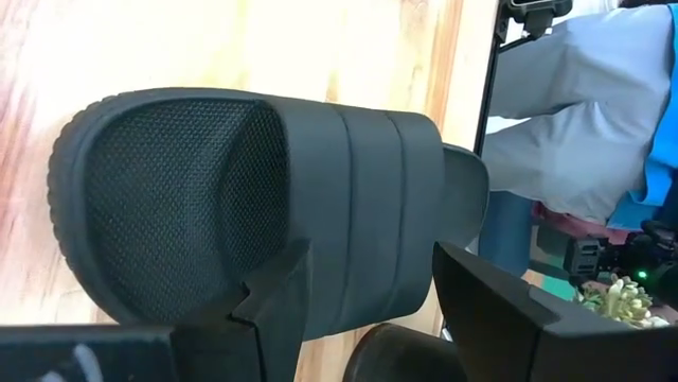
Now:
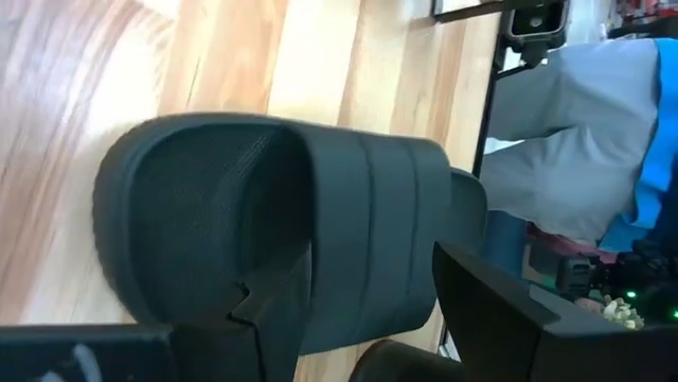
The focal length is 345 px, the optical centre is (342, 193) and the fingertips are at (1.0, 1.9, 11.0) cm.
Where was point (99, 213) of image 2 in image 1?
[53, 199]
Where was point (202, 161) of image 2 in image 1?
[167, 139]
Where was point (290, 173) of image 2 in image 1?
[266, 149]
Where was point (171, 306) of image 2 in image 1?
[141, 294]
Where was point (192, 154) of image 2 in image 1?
[154, 131]
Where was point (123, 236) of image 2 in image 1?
[81, 221]
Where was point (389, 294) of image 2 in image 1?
[376, 279]
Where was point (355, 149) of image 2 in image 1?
[336, 125]
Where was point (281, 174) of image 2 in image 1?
[257, 150]
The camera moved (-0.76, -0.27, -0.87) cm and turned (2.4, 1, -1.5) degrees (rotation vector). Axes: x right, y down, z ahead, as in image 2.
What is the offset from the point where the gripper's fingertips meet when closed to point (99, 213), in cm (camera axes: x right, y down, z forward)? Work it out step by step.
Match in image 1: (53, 199)
Lens distortion: small
Corrected for the turn = (53, 199) rotated by (-2.4, -1, 1.5) degrees = (42, 206)
Disparity in x = 42 − 99 = -57 px
Pixels from centre = 42 − 342 = -300 px
Depth = (focal length × move right − pixels from centre × move ahead) / disparity = (345 × (-0.76) − (-300) × (-0.87)) / (-57) = (-262.2 − 261) / (-57) = -523.2 / (-57) = 9.2 cm
Right of the camera = (x − centre x) × depth / focal length = (99 − 342) × 9.2 / 345 = -6.5 cm
Down from the camera = (y − centre y) × depth / focal length = (213 − 193) × 9.2 / 345 = 0.5 cm
Offset = (right, down, depth) − fingertips = (-6.5, 0.5, 9.2) − (1.0, 1.9, 11.0) = (-7.5, -1.4, -1.8) cm
Would closing now pinch that exact spot? no
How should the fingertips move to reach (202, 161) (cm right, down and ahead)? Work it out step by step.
Match in image 1: (167, 139)
Lens distortion: small
Corrected for the turn = (167, 139) rotated by (-2.4, -1, 1.5) degrees = (162, 149)
Disparity in x = 162 − 202 = -40 px
Pixels from centre = 162 − 342 = -180 px
Depth = (focal length × move right − pixels from centre × move ahead) / disparity = (345 × (-0.76) − (-180) × (-0.87)) / (-40) = (-262.2 − 156.6) / (-40) = -418.8 / (-40) = 10.5 cm
Right of the camera = (x − centre x) × depth / focal length = (202 − 342) × 10.5 / 345 = -4.3 cm
Down from the camera = (y − centre y) × depth / focal length = (161 − 193) × 10.5 / 345 = -1.0 cm
Offset = (right, down, depth) − fingertips = (-4.3, -1.0, 10.5) − (1.0, 1.9, 11.0) = (-5.3, -2.9, -0.5) cm
Would closing now pinch that exact spot? no
